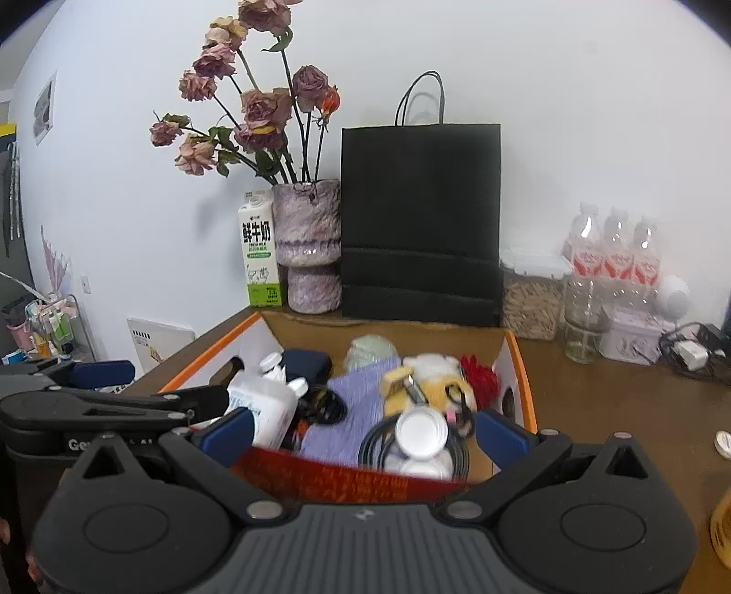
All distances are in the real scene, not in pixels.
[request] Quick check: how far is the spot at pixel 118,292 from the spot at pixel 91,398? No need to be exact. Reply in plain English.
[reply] Straight-line distance, the spot at pixel 118,292 to the spot at pixel 91,398: 1283 mm.
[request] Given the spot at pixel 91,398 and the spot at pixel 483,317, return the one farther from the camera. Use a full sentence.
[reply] Of the spot at pixel 91,398 and the spot at pixel 483,317, the one with the larger depth is the spot at pixel 483,317.
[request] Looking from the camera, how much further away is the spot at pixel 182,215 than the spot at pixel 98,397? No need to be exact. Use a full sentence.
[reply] With the spot at pixel 98,397 set to zero depth, the spot at pixel 182,215 sits at 683 mm.
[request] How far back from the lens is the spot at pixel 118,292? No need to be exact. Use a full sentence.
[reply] The camera is separated from the spot at pixel 118,292 by 1061 mm.
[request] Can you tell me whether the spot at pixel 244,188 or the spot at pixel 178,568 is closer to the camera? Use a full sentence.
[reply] Between the spot at pixel 244,188 and the spot at pixel 178,568, the one closer to the camera is the spot at pixel 178,568.
